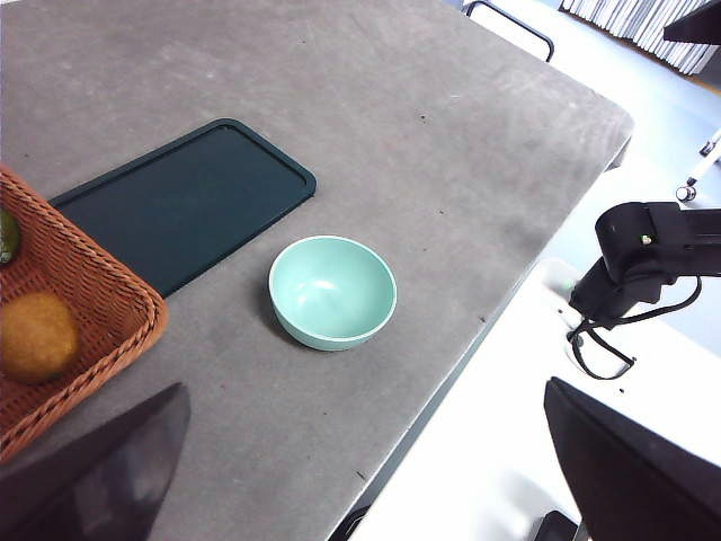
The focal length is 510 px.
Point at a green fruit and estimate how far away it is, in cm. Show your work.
Location: (8, 224)
Opposite edges: (10, 214), (10, 260)
Size in pixels = 260 − 214 = 46 px
Physical size ≈ 4.0 cm
Distance from the camera = focal length × physical size / size in pixels = 510 × 4.0 / 46 = 44.3 cm
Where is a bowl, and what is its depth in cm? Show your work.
Location: (331, 286)
Opposite edges: (270, 293), (395, 293)
Size in pixels = 395 − 270 = 125 px
Physical size ≈ 12.0 cm
Distance from the camera = focal length × physical size / size in pixels = 510 × 12.0 / 125 = 49.0 cm
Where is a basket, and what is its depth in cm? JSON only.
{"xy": [121, 315], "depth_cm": 43.3}
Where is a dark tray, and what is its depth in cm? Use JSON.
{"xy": [186, 203], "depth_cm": 56.0}
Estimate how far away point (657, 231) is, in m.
0.485
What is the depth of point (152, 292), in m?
0.416
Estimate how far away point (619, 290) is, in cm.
52.2
